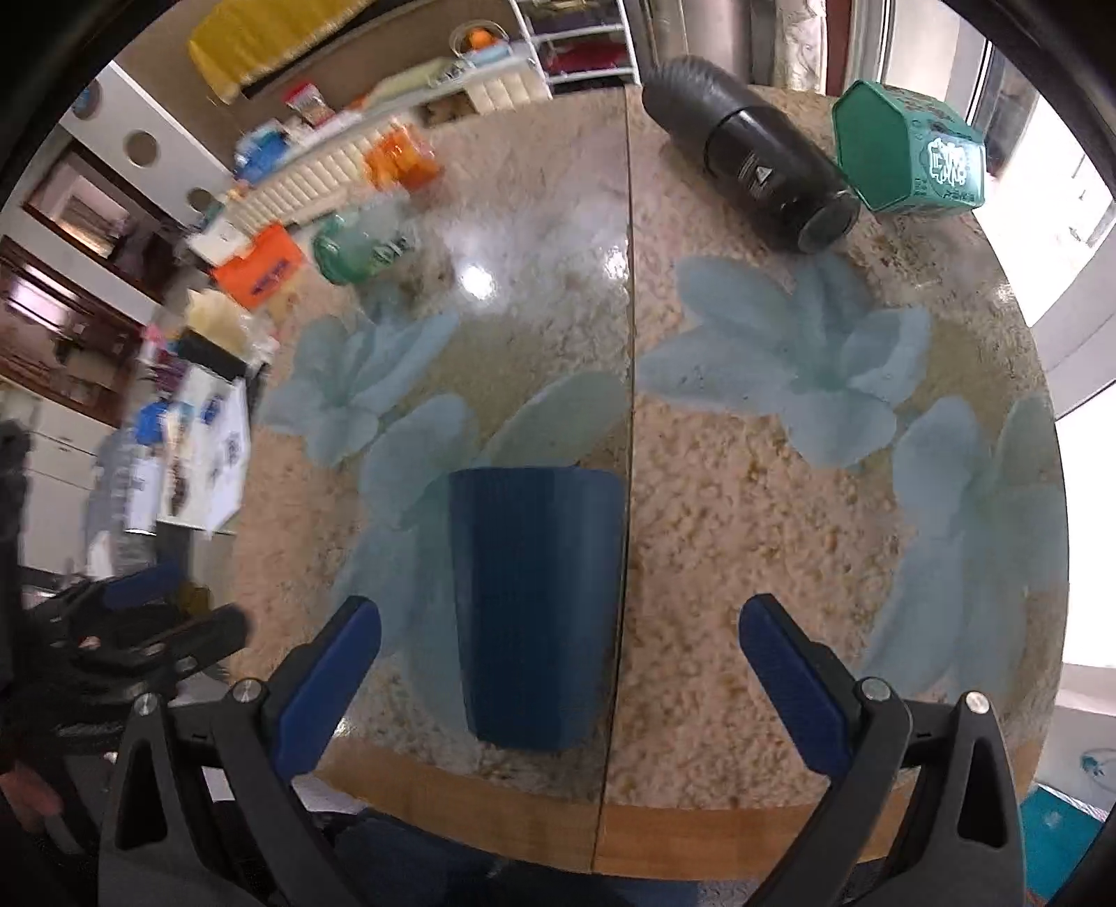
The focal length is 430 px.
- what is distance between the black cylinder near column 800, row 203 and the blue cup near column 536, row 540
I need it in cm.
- ~22.1 centimetres
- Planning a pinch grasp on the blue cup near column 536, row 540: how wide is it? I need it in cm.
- ~6.5 centimetres
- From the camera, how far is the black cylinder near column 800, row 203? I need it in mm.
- ~172 millimetres
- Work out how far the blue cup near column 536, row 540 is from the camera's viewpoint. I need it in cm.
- ~15.0 centimetres
